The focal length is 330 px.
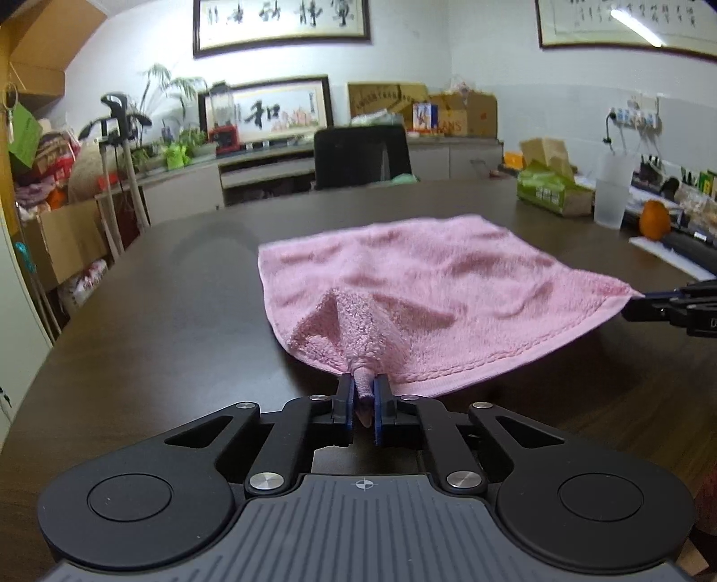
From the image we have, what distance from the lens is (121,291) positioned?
1.120 ft

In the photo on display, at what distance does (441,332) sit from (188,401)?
0.577 ft

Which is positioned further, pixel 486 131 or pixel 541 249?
pixel 486 131

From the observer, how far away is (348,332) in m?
0.177

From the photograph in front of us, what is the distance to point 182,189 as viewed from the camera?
1392 millimetres

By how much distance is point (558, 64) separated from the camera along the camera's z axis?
3.849 ft

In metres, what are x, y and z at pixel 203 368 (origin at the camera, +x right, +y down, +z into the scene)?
(-0.118, 0.048, 0.217)

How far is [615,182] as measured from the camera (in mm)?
431

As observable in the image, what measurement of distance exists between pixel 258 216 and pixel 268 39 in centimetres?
189.2

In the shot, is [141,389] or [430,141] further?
[430,141]

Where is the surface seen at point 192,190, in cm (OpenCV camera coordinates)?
(-85.3, -54.8, 141.6)

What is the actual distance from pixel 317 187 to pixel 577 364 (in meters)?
1.396

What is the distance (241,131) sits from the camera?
1.815 m

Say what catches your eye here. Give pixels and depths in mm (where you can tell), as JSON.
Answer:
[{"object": "dark brown table", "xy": [157, 323], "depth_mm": 273}, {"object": "pink towel", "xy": [430, 287], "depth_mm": 286}, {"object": "orange", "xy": [654, 220]}]

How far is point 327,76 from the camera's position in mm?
1835

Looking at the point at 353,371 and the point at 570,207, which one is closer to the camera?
the point at 353,371

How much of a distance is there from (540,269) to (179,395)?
0.334 m

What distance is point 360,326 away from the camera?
175 millimetres
